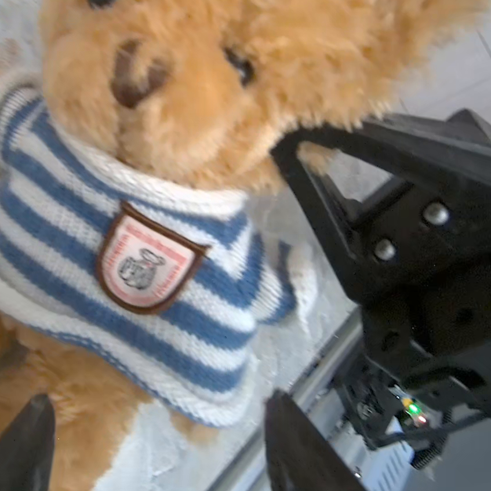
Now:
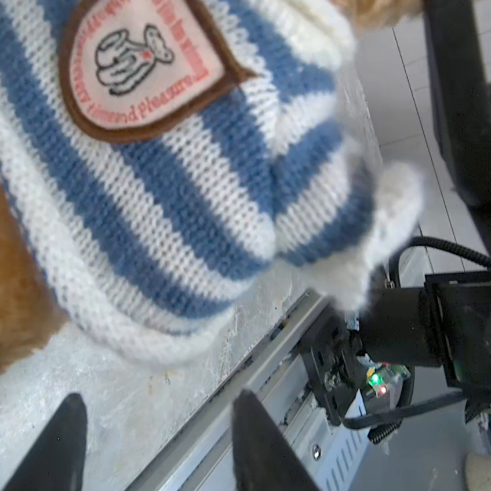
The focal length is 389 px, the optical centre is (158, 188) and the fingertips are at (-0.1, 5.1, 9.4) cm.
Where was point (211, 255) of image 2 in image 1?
[229, 344]
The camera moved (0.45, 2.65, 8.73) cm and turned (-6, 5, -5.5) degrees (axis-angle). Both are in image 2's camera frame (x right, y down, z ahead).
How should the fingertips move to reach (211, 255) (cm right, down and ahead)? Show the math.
Same point in image 1: (229, 344)
Lens distortion: small, but non-square pixels can throw off triangulation
Estimated depth ≈ 7.8 cm
Right of the camera = (x - centre x) · depth / focal length = (211 - 158) · 7.8 / 389 = 1.1 cm
Down from the camera = (y - centre y) · depth / focal length = (255 - 188) · 7.8 / 389 = 1.3 cm
Offset = (right, down, depth) - fingertips = (1.1, 1.3, 7.8) - (-0.1, 5.1, 9.4) = (1.2, -3.8, -1.6) cm
Between the fingers? no
